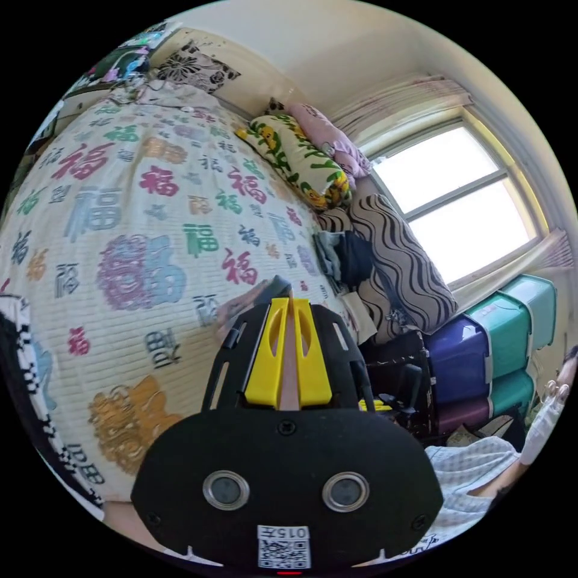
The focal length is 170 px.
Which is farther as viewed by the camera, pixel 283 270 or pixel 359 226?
pixel 359 226

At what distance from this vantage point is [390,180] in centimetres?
125.8

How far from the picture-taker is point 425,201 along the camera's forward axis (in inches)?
43.54

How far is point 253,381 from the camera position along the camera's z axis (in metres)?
0.07

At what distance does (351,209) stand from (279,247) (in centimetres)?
81.1

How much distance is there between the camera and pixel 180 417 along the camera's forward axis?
0.708ft

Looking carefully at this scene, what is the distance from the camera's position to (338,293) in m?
0.88

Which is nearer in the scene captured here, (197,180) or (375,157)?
(197,180)

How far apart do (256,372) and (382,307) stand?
1092 mm

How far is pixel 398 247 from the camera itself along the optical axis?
3.053 ft

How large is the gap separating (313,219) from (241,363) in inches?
46.15

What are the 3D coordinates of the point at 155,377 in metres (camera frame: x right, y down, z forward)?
(-0.237, 0.143, 0.216)

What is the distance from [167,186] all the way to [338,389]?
57.4 centimetres

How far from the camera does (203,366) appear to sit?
0.957ft

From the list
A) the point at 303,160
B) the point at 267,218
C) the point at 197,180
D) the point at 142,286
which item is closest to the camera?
the point at 142,286

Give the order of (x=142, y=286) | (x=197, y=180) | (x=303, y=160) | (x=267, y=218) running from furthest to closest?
(x=303, y=160) → (x=267, y=218) → (x=197, y=180) → (x=142, y=286)

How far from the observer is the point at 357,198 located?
3.723 feet

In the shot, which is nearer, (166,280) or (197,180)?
(166,280)

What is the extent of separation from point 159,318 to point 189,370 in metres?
0.11

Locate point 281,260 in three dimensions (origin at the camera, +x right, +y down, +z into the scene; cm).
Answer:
(-3.6, -12.5, 61.0)

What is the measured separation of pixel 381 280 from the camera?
1.01m

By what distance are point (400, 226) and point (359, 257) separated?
41.1 centimetres

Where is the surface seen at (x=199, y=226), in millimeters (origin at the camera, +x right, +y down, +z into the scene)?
(-244, -182, 390)
